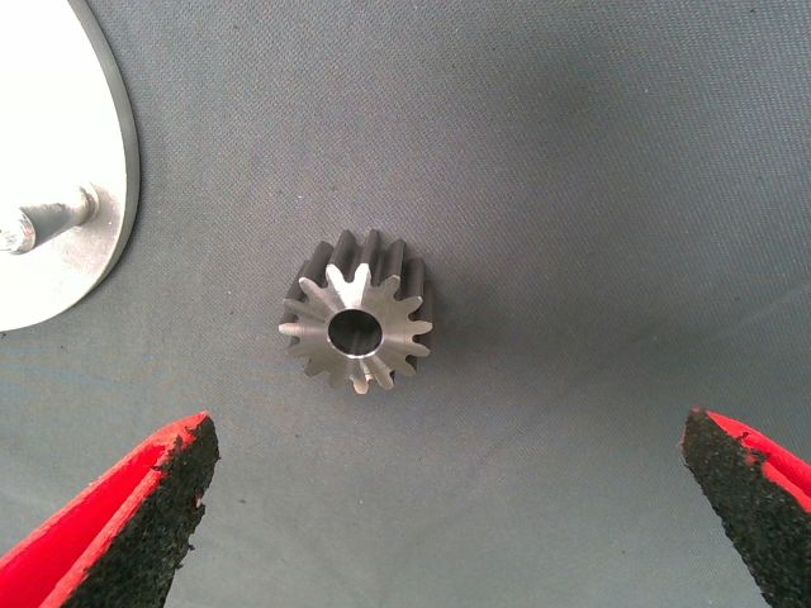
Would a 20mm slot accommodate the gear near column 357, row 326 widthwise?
nope
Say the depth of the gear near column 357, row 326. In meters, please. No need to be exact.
Depth: 0.14m.
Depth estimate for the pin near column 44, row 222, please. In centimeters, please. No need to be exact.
Depth: 12cm.
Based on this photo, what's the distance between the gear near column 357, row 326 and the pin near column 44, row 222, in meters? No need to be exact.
About 0.08m, straight-line.
